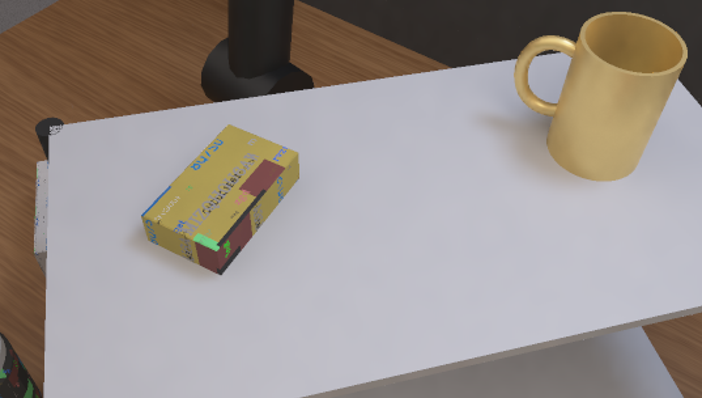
camera to point (628,291) distance pls
Answer: 46cm
camera to the box at (221,198) distance pls
Answer: 47cm
camera to the mug at (604,94) distance pls
Answer: 47cm
camera to point (8,233) distance pls
Answer: 79cm
camera to point (477,49) distance pls
Answer: 95cm
